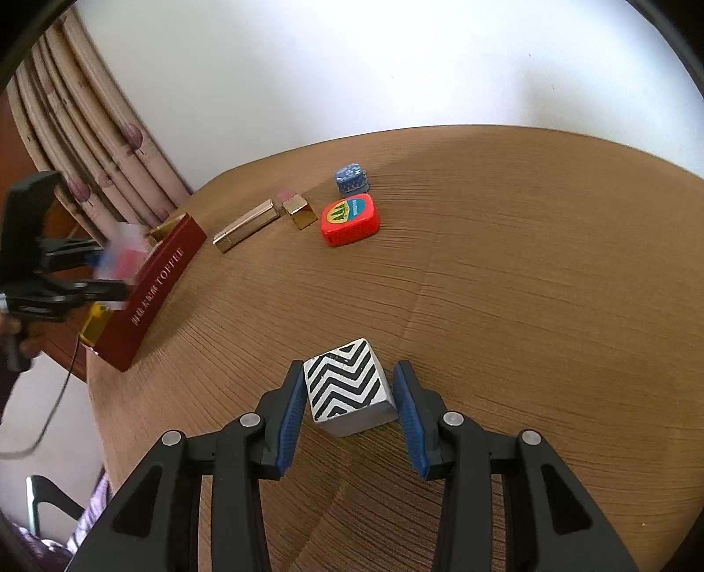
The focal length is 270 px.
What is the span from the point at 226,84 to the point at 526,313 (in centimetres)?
66.0

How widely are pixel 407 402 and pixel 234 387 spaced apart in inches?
5.20

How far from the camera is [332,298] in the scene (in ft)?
0.62

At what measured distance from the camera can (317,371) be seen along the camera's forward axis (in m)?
0.11

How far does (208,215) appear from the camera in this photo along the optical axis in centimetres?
44.4

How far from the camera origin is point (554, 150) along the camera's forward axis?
0.687ft

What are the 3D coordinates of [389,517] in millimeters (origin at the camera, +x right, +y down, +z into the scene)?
(17, 97, 92)

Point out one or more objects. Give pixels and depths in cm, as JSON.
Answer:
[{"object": "red toffee tin", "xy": [149, 294], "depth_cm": 27.8}, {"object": "zigzag cube", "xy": [348, 382], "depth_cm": 10.4}, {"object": "tape measure", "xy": [350, 219], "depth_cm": 20.8}]

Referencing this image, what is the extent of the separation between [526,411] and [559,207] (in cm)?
16.5

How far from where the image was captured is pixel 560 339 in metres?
0.11

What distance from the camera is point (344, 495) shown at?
0.345 ft

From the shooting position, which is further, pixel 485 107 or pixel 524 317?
pixel 485 107

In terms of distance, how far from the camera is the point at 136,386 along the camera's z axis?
0.22 meters

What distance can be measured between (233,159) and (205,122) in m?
0.14

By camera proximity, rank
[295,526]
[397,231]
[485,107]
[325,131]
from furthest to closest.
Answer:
[325,131]
[485,107]
[397,231]
[295,526]

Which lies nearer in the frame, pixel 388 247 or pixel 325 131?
pixel 388 247

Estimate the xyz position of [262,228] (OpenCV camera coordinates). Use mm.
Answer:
(-102, -84, 300)

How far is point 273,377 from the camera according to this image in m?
0.16
